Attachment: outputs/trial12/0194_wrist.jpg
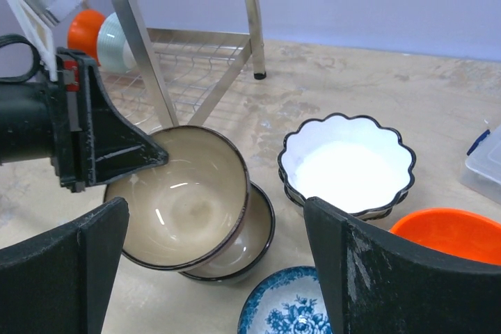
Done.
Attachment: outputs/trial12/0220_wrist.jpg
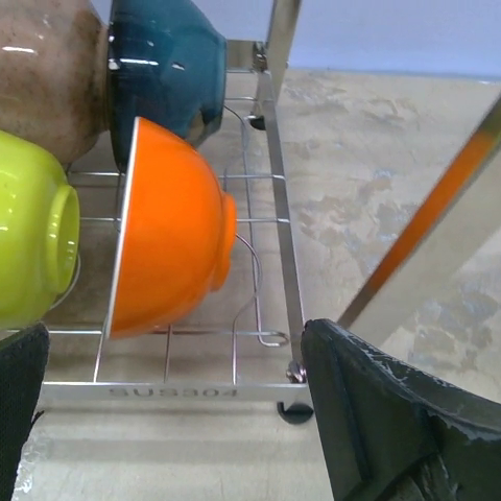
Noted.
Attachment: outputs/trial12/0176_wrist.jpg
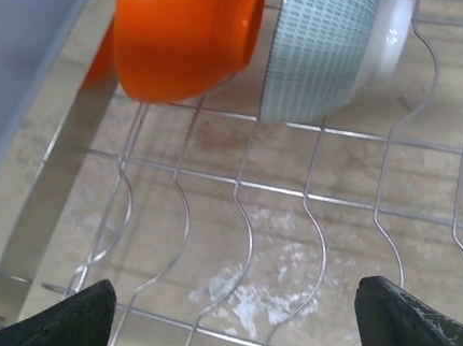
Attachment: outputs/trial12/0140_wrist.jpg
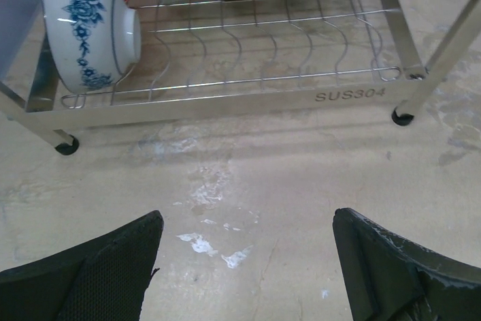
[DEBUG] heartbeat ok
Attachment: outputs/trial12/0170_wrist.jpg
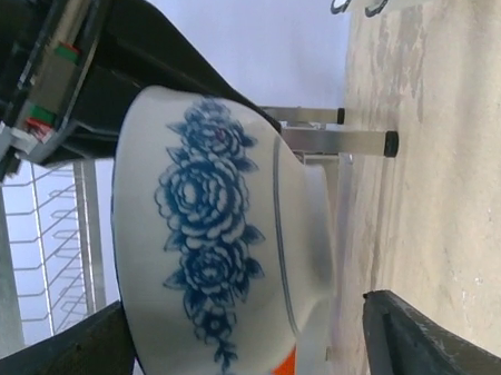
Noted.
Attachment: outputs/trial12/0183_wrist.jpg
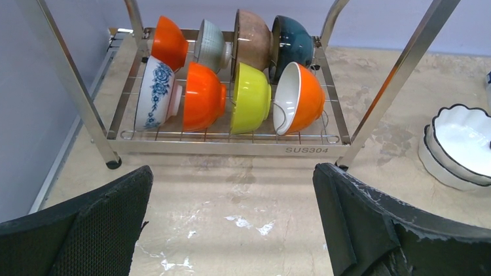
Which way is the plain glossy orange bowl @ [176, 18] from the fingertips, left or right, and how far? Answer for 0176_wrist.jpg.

35 mm left.

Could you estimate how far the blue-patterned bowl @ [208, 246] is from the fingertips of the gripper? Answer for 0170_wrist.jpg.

29 mm in a straight line.

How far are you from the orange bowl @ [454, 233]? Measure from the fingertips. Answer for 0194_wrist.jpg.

Estimated at 239 mm.

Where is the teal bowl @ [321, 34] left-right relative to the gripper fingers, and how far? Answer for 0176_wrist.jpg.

I'd say 31 mm right.

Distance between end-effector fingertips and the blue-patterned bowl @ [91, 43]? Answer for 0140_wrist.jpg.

About 206 mm straight-line.

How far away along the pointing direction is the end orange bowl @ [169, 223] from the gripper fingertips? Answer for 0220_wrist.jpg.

60 mm forward.

